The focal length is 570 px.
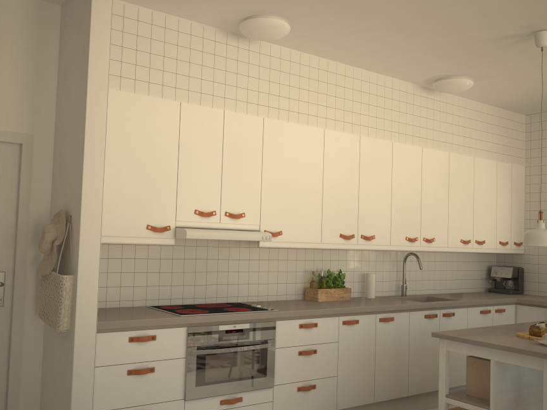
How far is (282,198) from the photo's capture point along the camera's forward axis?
4.27 meters

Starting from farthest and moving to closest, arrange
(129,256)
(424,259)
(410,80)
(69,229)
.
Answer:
(424,259) > (410,80) > (129,256) > (69,229)

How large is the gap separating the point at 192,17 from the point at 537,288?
462cm

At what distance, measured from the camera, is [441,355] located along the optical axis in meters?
3.65

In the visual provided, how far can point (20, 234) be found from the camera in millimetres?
3448

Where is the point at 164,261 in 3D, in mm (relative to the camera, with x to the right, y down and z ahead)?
(-784, 407, 4029)

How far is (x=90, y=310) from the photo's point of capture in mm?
3094

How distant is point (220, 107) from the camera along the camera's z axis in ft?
13.0

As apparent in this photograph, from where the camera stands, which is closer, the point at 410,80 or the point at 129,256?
the point at 129,256

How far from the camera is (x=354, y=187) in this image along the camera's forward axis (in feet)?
15.5

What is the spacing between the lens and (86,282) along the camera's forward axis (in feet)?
10.1

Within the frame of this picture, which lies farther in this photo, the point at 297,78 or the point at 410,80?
the point at 410,80

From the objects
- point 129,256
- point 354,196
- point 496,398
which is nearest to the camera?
point 496,398

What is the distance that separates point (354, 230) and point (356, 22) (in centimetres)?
169

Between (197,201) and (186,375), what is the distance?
3.74ft

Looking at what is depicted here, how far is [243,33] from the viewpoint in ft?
12.8

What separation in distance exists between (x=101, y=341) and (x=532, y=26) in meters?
3.39

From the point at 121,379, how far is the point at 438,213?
3367 mm

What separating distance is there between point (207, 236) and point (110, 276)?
2.39 ft

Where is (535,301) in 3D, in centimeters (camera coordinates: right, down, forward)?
(253, 93, 551)

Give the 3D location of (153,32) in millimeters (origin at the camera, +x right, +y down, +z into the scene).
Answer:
(-785, -1125, 3683)

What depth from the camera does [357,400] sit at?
14.3 ft
